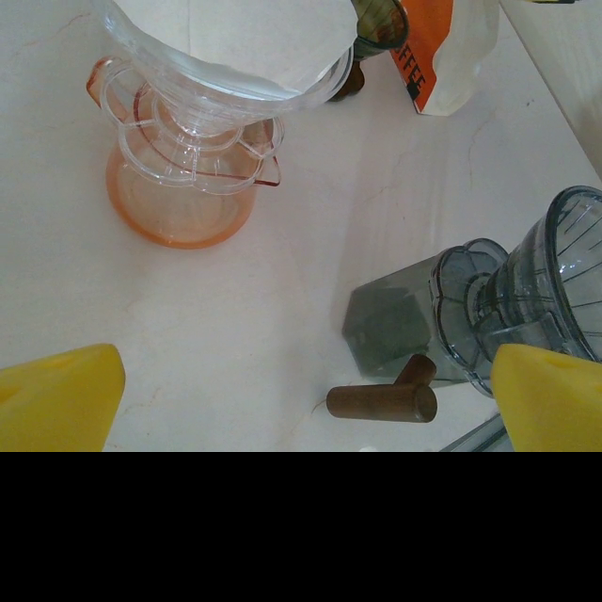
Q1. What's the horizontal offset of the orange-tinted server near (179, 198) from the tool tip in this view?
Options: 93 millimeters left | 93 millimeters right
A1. 93 millimeters left

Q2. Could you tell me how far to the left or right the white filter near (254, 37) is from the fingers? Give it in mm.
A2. 18 millimeters left.

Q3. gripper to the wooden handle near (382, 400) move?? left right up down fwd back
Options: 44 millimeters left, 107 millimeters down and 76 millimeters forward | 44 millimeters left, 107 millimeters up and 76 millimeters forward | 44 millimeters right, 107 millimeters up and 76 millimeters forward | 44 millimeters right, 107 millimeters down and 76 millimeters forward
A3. 44 millimeters right, 107 millimeters down and 76 millimeters forward

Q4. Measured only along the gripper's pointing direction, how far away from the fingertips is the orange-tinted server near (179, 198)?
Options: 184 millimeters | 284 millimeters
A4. 184 millimeters

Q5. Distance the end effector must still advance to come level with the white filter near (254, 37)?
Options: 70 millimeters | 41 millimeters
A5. 70 millimeters

